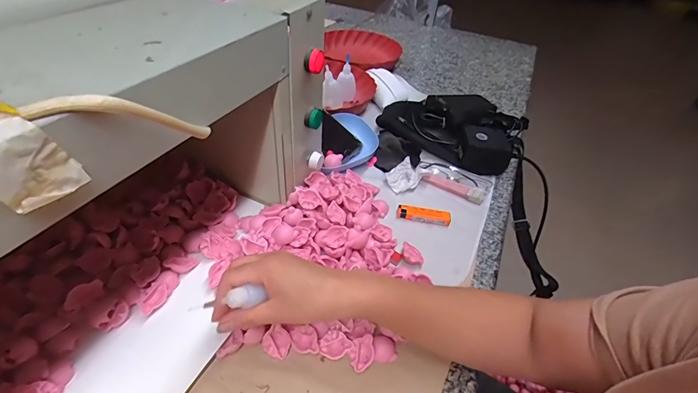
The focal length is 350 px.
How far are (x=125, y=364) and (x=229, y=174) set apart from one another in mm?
260

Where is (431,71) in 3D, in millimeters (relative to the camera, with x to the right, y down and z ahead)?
(236, -358, 1014)

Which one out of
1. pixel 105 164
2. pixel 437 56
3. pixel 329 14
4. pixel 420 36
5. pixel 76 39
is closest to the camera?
pixel 105 164

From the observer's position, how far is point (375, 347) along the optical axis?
0.389 m

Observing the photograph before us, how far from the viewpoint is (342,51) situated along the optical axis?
1.069 meters

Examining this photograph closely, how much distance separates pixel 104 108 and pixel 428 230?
42.8 centimetres

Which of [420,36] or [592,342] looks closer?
[592,342]

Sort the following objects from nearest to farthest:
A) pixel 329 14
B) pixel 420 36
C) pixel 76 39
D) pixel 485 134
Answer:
1. pixel 76 39
2. pixel 485 134
3. pixel 420 36
4. pixel 329 14

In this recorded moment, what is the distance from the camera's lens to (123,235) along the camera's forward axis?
428mm

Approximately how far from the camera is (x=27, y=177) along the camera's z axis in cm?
19.5

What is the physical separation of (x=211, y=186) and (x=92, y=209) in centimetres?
14.4

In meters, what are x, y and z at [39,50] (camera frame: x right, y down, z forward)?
(-0.229, -0.108, 0.261)

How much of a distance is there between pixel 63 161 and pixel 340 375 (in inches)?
12.11

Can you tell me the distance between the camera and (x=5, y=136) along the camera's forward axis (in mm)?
182

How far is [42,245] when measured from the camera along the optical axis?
1.332 ft

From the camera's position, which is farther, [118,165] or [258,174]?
[258,174]

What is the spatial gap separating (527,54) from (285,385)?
1.226 m

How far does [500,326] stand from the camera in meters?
0.330

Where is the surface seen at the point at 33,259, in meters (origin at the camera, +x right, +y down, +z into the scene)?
(-0.358, 0.071, 0.402)

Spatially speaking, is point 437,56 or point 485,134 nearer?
point 485,134

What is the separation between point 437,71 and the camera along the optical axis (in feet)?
3.361

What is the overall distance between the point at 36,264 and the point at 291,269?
0.318 meters

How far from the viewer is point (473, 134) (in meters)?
0.645
